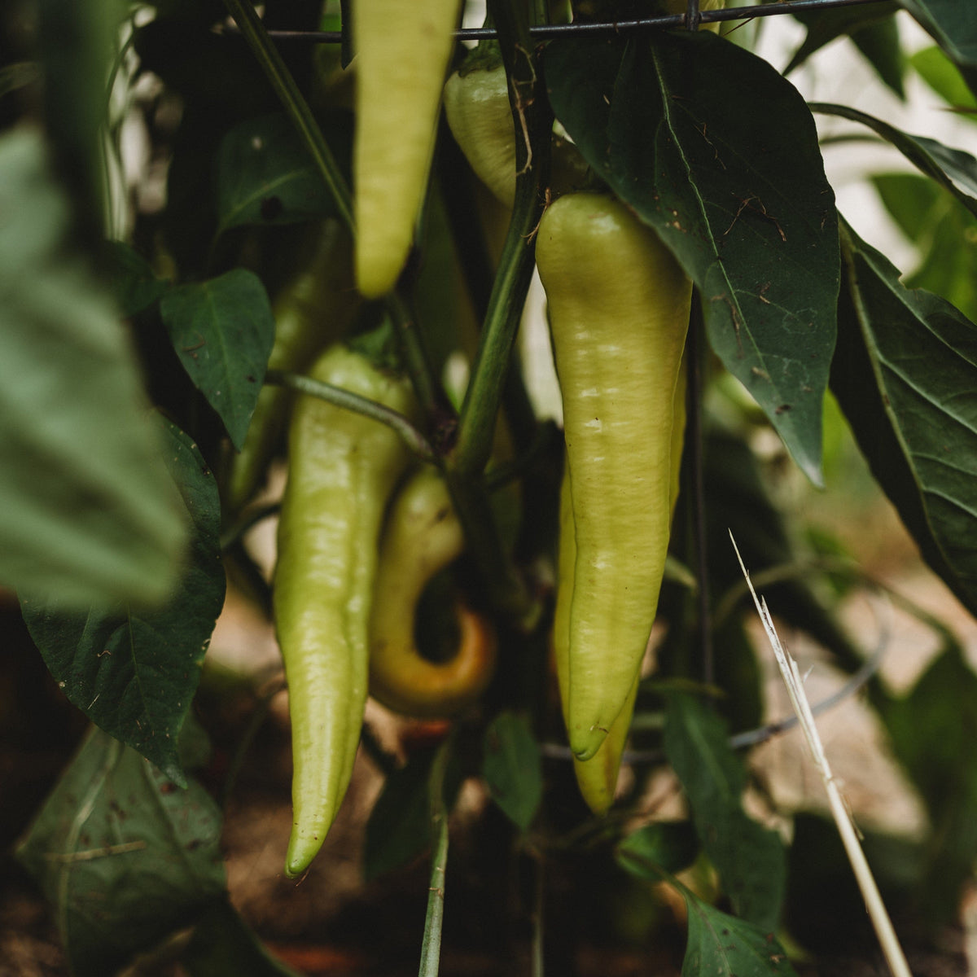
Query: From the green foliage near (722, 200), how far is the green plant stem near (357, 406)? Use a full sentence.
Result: The direct distance between the green foliage near (722, 200) and the green plant stem near (357, 406) works out to 11.4 centimeters.
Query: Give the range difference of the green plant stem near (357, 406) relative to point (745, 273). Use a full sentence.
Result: The depth of the green plant stem near (357, 406) exceeds that of point (745, 273) by 5.7 centimeters.
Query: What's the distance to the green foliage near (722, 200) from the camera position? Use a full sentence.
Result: Measured from the camera, the green foliage near (722, 200) is 23.6 centimeters away.
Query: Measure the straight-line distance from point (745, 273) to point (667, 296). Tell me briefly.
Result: distance from point (745, 273) to point (667, 296) is roughly 1.8 centimeters
